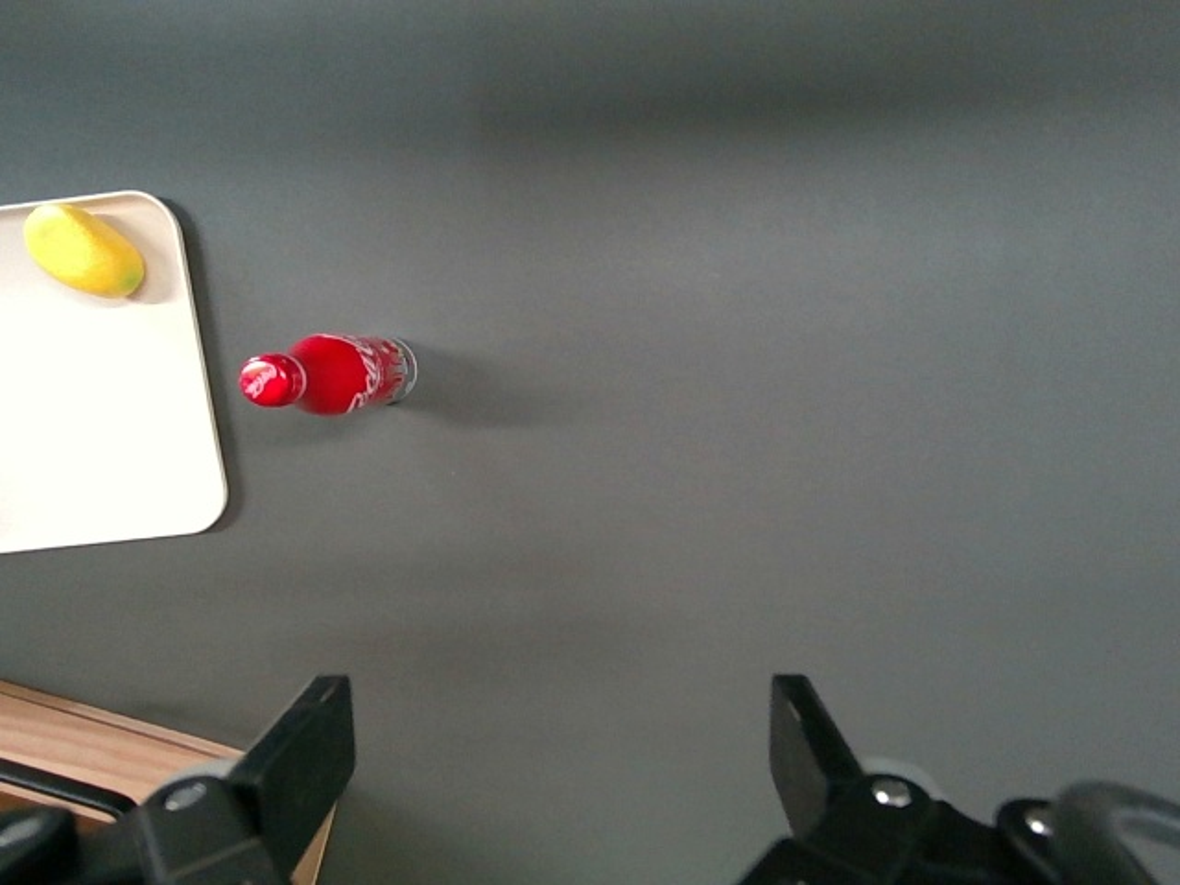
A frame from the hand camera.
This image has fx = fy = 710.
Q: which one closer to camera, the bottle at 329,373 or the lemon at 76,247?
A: bottle
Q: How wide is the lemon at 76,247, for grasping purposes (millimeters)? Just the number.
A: 53
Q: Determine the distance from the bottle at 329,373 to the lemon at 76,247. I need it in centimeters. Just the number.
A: 24.7
